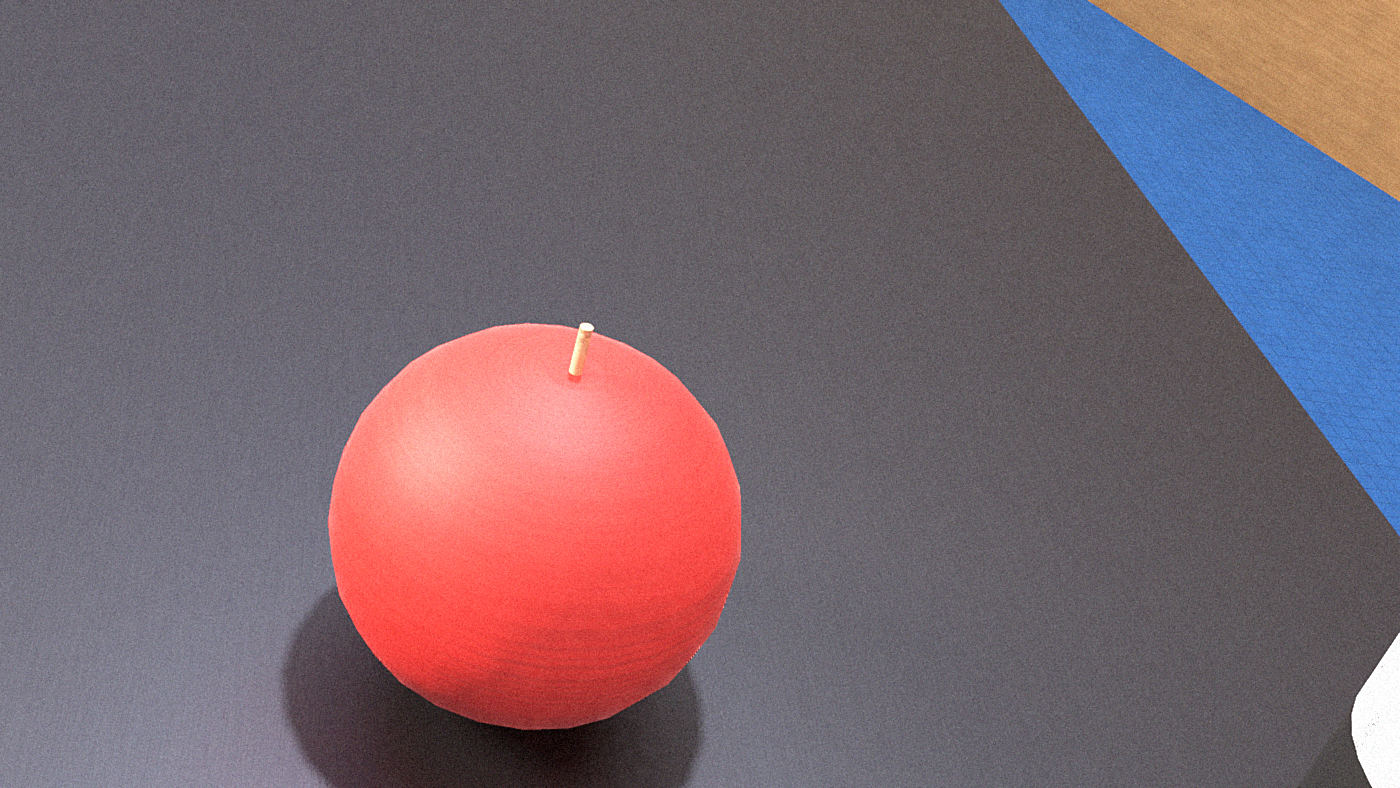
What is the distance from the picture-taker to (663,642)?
293 millimetres

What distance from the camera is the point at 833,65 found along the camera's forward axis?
664mm

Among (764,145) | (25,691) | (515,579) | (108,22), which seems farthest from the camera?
(764,145)

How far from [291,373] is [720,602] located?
150mm

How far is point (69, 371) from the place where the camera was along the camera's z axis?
38.0cm

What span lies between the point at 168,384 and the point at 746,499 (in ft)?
0.477

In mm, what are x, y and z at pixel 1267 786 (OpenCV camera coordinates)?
(130, 90, 364)

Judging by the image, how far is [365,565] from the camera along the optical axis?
28.9 cm

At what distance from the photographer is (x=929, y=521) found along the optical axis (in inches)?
16.39

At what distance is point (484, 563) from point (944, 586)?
15.5cm

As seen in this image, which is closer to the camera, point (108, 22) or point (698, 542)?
point (698, 542)

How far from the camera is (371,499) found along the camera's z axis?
0.288m

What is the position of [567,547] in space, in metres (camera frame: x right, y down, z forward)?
(-0.023, 0.027, 0.278)

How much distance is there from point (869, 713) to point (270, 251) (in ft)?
0.701

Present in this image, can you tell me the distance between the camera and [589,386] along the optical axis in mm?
294

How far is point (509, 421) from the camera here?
285 mm

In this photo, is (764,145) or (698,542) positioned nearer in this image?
(698,542)

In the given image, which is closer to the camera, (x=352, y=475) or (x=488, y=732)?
(x=352, y=475)

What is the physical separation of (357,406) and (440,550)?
126 mm

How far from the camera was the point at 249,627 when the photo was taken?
1.074 feet

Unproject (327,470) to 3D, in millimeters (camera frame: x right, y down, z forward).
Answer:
(-88, 18, 374)

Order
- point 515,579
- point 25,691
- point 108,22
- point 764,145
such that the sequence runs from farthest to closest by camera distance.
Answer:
point 764,145 > point 108,22 > point 25,691 > point 515,579

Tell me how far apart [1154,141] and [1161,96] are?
28.7 cm
